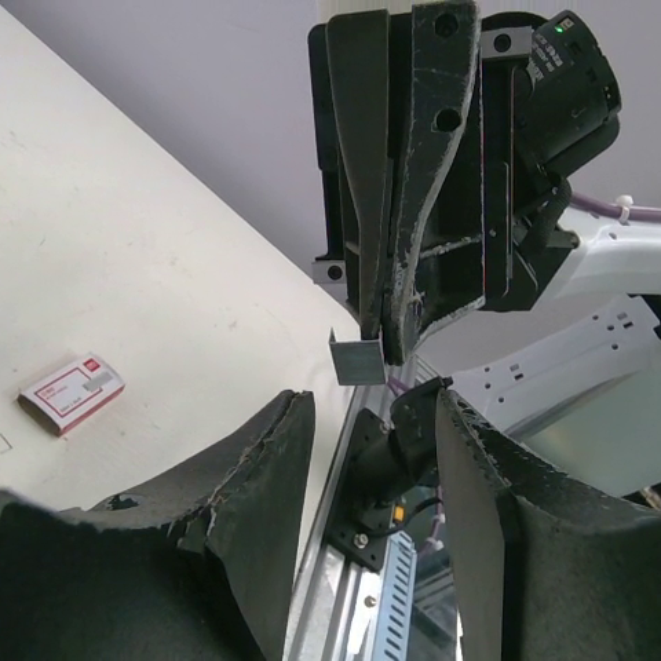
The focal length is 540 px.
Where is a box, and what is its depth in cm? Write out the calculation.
Position in the image: (75, 391)
Opposite edges: (34, 418), (107, 366)
Size in pixels = √((107 - 34)² + (418 - 366)²) = 90 px
Physical size ≈ 6.5 cm
Distance from the camera = focal length · physical size / size in pixels = 540 · 6.5 / 90 = 39.0 cm
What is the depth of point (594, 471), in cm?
96.9
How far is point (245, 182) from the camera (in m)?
0.752
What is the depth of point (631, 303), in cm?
46.6
